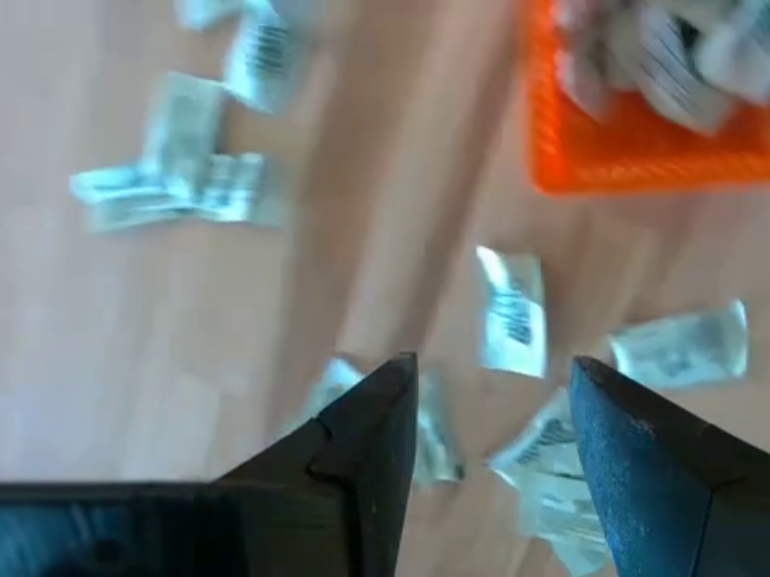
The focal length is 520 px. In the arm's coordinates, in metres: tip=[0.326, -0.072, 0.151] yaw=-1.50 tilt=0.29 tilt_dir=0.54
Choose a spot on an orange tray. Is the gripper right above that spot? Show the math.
Orange tray: at (623, 153)
Spot straight below the gripper: (517, 306)
Error right in the picture ≈ 0.048 m
Error up in the picture ≈ 0.072 m
Picture right, in the arm's axes = (cos(yaw), sin(yaw)) = (cos(-1.50), sin(-1.50)) = (0.071, -0.997)
Picture up, in the arm's axes = (-sin(yaw), cos(yaw)) = (0.997, 0.071)
Move = error right × picture right + error up × picture up = 0.048 × (0.071, -0.997) + 0.072 × (0.997, 0.071) = (0.075, -0.043) m
Goal = tip + move = (0.326, -0.072) + (0.075, -0.043) = (0.401, -0.115) m
Distance to move = √(0.075² + (-0.043)²) = 0.086 m
Lined up (within 0.02 m)? 0.086 ≥ 0.02, so no
